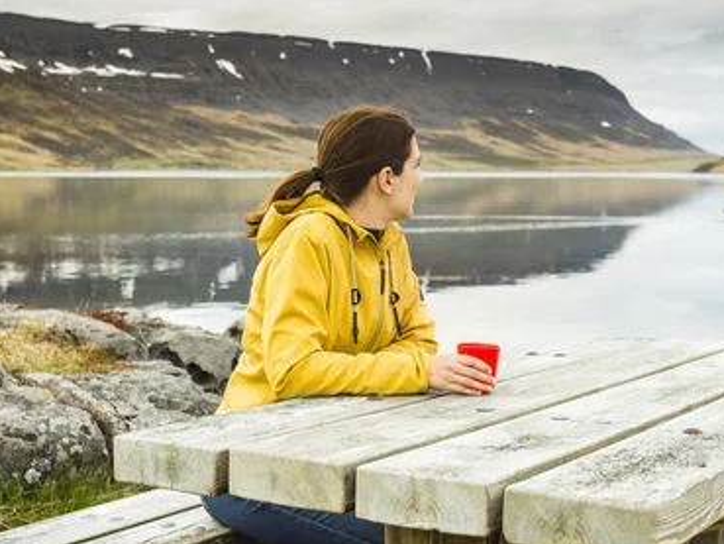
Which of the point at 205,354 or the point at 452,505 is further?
the point at 205,354

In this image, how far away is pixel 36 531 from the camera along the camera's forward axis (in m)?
3.45

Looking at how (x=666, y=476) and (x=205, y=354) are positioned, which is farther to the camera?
(x=205, y=354)

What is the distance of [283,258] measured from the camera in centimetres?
353

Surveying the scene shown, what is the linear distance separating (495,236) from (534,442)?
32.5 metres

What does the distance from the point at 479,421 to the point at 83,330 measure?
273 inches

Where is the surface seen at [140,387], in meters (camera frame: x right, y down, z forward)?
(-1.16, 0.60, 6.91)

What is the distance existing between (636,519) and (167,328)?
8720 millimetres

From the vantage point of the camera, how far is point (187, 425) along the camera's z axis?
3177mm

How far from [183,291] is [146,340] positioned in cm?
1054

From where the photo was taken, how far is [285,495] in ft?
9.17

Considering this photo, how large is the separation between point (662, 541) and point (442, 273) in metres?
22.3

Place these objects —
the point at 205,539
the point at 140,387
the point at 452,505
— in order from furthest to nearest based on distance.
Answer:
the point at 140,387 → the point at 205,539 → the point at 452,505

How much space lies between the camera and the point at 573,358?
4.51 m

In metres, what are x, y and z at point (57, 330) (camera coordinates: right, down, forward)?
(-2.17, 0.42, 9.45)

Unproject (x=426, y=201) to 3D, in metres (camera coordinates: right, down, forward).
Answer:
(3.09, -3.37, 62.75)

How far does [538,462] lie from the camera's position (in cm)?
269

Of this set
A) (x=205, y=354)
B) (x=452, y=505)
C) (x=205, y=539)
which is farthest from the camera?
(x=205, y=354)

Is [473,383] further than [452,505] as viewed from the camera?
Yes

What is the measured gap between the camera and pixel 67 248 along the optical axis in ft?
96.4

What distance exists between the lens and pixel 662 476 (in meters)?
2.61

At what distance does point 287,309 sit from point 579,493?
4.08 ft

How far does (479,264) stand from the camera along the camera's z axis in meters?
26.8
